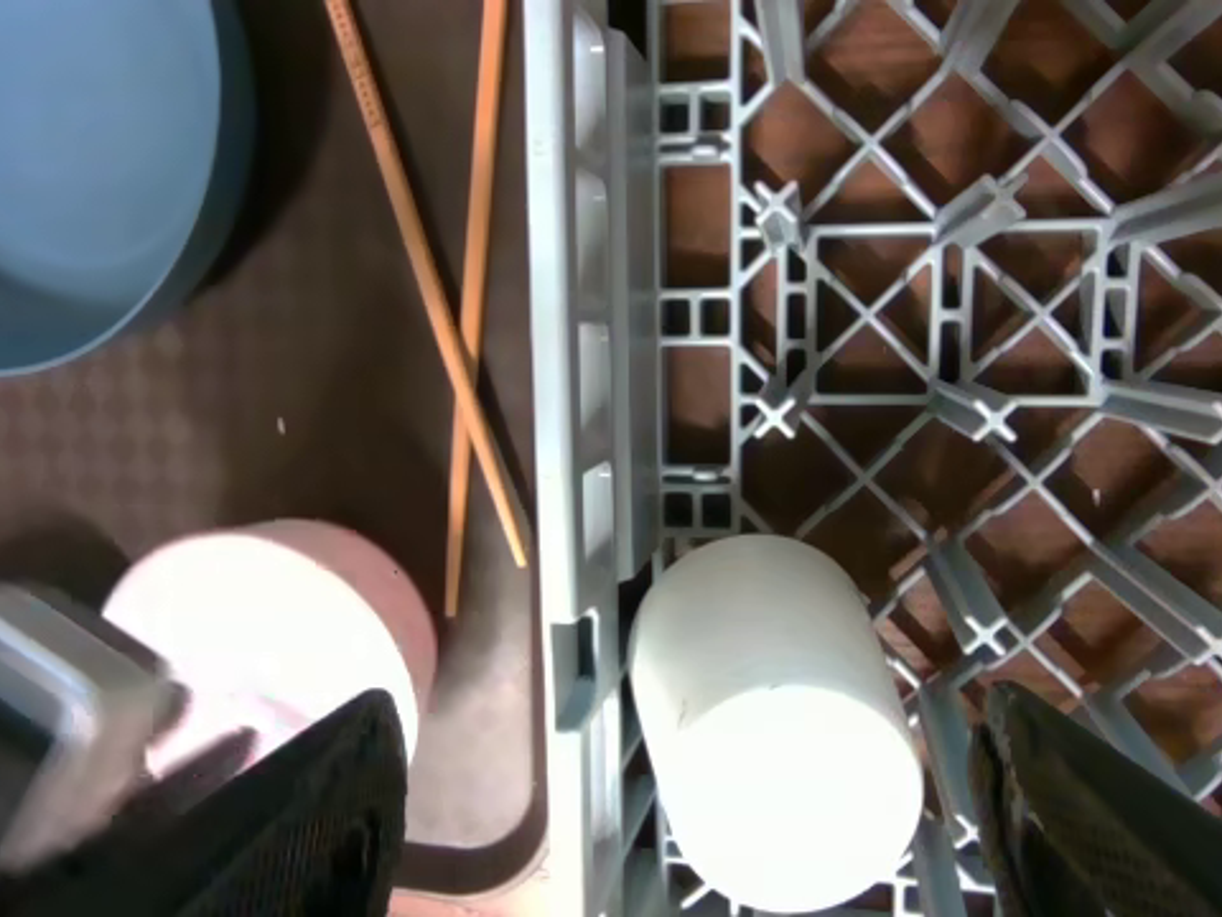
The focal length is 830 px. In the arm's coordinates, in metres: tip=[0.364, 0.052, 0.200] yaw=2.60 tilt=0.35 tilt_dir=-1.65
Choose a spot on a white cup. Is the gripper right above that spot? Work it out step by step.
White cup: pixel (770, 709)
Where the gripper would land: (770, 491)
Gap right in the image: about 0.007 m
Gap up in the image: about -0.029 m
Image right, in the arm's axes = (cos(yaw), sin(yaw)) = (cos(2.60), sin(2.60)) = (-0.857, 0.516)
Image up, in the arm's axes = (-sin(yaw), cos(yaw)) = (-0.516, -0.857)
Move = gap right * image right + gap up * image up = 0.007 * (-0.857, 0.516) + (-0.029) * (-0.516, -0.857) = (0.009, 0.028) m
New position = tip + move = (0.364, 0.052) + (0.009, 0.028) = (0.373, 0.080) m
Length of the move = sqrt(0.009^2 + 0.028^2) = 0.029 m
Lined up (within 0.02 m)? 0.029 >= 0.02, so no
